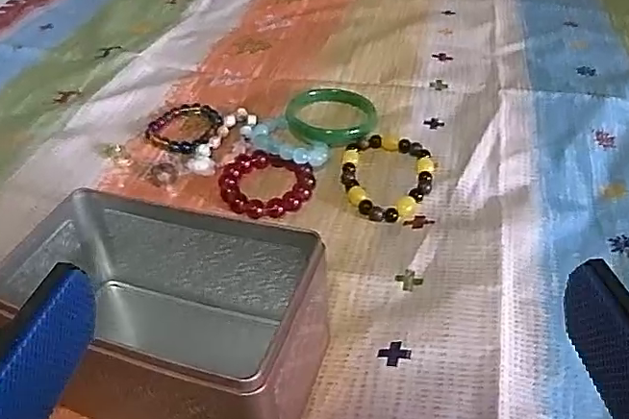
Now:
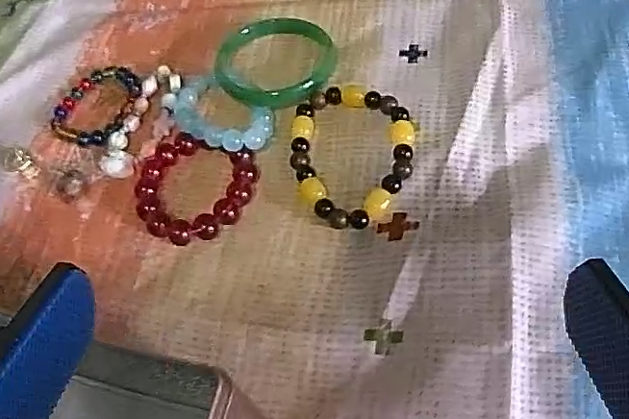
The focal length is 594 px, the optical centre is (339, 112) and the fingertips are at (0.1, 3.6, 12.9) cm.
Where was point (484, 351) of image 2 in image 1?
[481, 289]
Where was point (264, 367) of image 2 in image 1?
[319, 294]
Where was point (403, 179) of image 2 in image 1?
[425, 193]
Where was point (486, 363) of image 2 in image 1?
[483, 296]
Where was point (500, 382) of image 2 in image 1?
[493, 308]
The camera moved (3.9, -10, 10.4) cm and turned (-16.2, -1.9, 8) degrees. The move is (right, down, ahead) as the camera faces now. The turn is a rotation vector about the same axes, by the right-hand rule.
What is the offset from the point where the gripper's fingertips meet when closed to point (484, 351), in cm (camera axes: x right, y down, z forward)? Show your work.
In image 1: (481, 289)
Lens distortion: significant, but it mostly cancels in the depth
Without the rotation = (481, 289) rotated by (16.2, 1.9, -8) degrees = (507, 95)
Disparity in y = 95 - 351 = -256 px
Pixels from centre = 95 - 112 = -17 px
Depth = (focal length * move down - pixels from centre * move ahead) / disparity = (594 * (-10) - (-17) * 10.4) / (-256) = (-5940 - (-176.8)) / (-256) = -5763.2 / (-256) = 22.5 cm
Right of the camera ~ 6.0 cm
Down from the camera ~ 9.8 cm
From the fingertips = (right, down, depth) - fingertips = (6.0, 9.8, 22.5) - (0.1, 3.6, 12.9) = (5.9, 6.2, 9.6) cm
Is that point where the fingertips would close? no
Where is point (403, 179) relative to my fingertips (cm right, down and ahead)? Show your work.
In image 1: (425, 193)
Lens distortion: small
Without the rotation = (425, 193) rotated by (16.2, 1.9, -8) degrees = (444, 10)
Disparity in y = 10 - 179 = -169 px
Pixels from centre = 10 - 112 = -102 px
Depth = (focal length * move down - pixels from centre * move ahead) / disparity = (594 * (-10) - (-102) * 10.4) / (-169) = (-5940 - (-1060.8)) / (-169) = -4879.2 / (-169) = 28.9 cm
Right of the camera = (x - centre x) * depth / focal length = (403 - 339) * 28.9 / 594 = 3.1 cm
Down from the camera = (y - centre y) * depth / focal length = (179 - 112) * 28.9 / 594 = 3.3 cm
From the fingertips = (right, down, depth) - fingertips = (3.1, 3.3, 28.9) - (0.1, 3.6, 12.9) = (3.0, -0.3, 16.0) cm
Is that point where the fingertips would close? no
